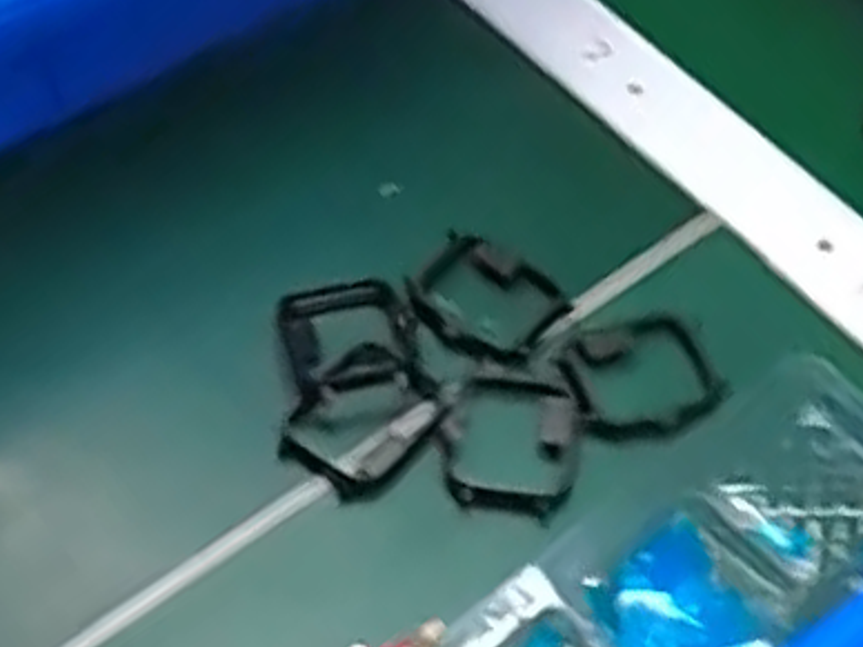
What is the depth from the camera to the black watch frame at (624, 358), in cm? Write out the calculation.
Edges: (561, 375), (721, 377)
Real span parallel to the image plane: about 4.8 cm
Span in pixels = sqrt((721 - 561)^2 + (377 - 375)^2) = 160 px
Focal length: about 1380 px
Depth = focal length * real span / span in pixels = 1380 * 4.8 / 160 = 41.4 cm
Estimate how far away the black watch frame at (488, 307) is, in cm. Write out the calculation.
Edges: (436, 253), (538, 349)
Real span parallel to the image plane: about 4.3 cm
Span in pixels = sqrt((538 - 436)^2 + (349 - 253)^2) = 140 px
Depth = focal length * real span / span in pixels = 1380 * 4.3 / 140 = 42.4 cm
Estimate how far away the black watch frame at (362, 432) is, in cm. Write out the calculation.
Edges: (399, 358), (316, 477)
Real span parallel to the image plane: about 4.2 cm
Span in pixels = sqrt((399 - 316)^2 + (477 - 358)^2) = 145 px
Depth = focal length * real span / span in pixels = 1380 * 4.2 / 145 = 40.0 cm
